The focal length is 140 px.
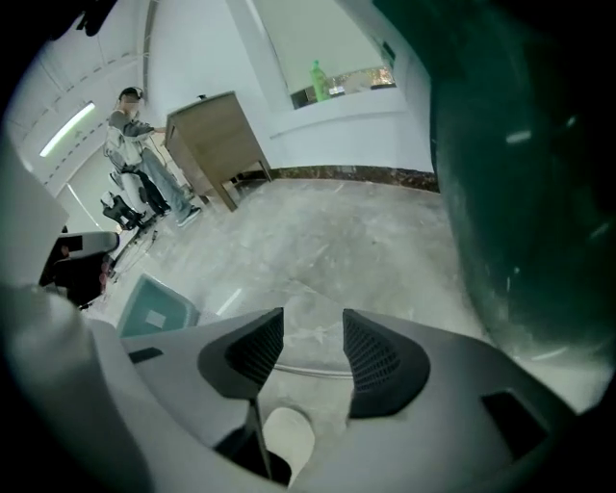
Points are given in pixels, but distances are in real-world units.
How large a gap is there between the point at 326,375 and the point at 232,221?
0.92 metres

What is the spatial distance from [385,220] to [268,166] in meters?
1.01

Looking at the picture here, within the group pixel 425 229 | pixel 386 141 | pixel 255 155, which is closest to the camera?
pixel 425 229

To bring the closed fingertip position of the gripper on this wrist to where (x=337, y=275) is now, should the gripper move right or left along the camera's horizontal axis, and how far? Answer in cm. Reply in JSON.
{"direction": "right", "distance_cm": 8.6}

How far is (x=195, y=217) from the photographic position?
122.1cm

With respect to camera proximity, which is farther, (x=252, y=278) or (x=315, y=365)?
(x=252, y=278)

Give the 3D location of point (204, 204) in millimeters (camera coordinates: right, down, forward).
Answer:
(-1213, -431, 1411)

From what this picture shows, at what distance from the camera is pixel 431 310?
0.27m

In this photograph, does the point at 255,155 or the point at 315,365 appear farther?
the point at 255,155

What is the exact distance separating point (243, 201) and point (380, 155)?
960 mm

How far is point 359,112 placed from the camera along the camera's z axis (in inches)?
19.01

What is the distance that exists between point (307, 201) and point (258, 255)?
383 millimetres

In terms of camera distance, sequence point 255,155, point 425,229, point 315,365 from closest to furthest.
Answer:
point 315,365 < point 425,229 < point 255,155

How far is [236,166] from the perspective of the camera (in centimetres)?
89.0

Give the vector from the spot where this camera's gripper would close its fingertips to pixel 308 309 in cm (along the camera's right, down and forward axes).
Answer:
(0.1, 13.0, 26.4)

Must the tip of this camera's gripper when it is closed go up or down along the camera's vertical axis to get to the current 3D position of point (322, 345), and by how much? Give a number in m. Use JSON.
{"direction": "down", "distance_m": 0.190}

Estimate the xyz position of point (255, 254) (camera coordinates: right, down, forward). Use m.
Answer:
(-0.230, 0.052, 0.581)

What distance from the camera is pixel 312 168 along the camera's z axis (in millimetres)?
882

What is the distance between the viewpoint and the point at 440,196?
50.8 cm

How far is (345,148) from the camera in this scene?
0.66 m

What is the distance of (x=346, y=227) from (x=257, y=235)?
41.3 cm

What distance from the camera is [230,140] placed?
0.79m

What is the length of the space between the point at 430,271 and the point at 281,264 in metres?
0.47

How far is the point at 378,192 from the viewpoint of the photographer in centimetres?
64.5

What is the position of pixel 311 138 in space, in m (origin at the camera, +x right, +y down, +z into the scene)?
(0.004, -0.588, 0.714)

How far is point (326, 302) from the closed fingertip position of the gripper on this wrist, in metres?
0.29

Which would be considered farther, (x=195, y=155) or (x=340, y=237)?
(x=195, y=155)
